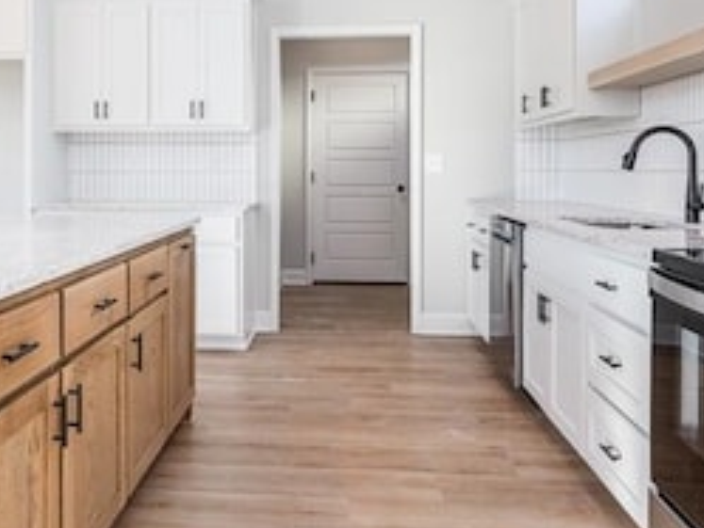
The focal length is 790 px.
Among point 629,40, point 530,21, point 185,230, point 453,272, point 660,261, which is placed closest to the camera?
point 660,261

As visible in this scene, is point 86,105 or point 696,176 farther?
point 86,105

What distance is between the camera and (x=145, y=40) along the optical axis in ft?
15.3

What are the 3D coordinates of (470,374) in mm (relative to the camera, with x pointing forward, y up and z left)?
(4381, -557, -602)

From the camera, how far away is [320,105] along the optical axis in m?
7.43

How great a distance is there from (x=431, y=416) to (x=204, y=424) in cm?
100

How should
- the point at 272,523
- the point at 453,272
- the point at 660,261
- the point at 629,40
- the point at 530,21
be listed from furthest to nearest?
the point at 453,272 → the point at 530,21 → the point at 629,40 → the point at 272,523 → the point at 660,261

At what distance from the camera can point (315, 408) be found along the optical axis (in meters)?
3.74

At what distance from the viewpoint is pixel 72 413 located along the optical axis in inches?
73.6

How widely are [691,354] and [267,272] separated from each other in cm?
369

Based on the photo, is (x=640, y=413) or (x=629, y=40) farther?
(x=629, y=40)

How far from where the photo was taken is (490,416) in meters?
3.68

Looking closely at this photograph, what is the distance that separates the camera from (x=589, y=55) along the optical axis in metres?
3.76

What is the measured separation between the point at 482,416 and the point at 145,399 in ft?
5.40

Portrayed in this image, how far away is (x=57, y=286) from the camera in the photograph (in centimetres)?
180

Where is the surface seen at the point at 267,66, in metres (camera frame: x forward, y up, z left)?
(5.15, 1.34, 0.58)

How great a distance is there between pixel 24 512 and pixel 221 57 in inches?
138

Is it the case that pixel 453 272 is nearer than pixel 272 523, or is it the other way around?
pixel 272 523

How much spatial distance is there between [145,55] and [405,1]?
175 cm

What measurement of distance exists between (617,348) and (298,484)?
1.16 metres

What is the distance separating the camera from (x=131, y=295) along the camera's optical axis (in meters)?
2.42

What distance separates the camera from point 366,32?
5143mm

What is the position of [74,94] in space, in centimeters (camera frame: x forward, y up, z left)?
(471, 107, 174)
